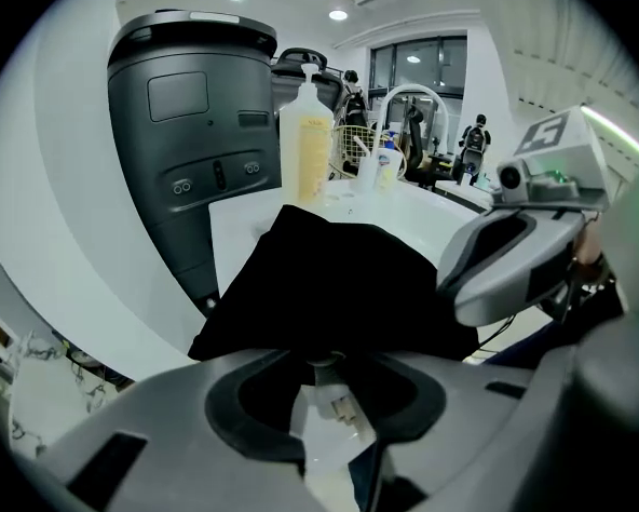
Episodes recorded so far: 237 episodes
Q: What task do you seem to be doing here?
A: Handling items at a washbasin
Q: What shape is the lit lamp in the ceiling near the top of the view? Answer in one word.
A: Round
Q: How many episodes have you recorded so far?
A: I have recorded 237 episodes so far.
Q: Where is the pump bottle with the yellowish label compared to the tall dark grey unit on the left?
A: The pump bottle stands to the right of the tall dark grey unit, on a white surface.
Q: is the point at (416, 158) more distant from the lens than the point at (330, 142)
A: Yes
